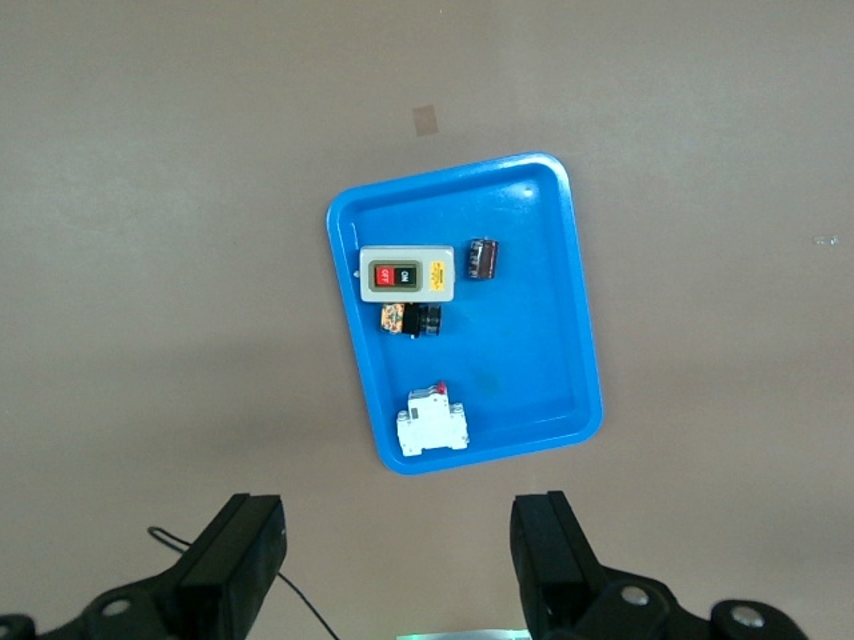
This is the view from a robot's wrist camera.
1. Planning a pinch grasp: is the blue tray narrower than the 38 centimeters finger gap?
yes
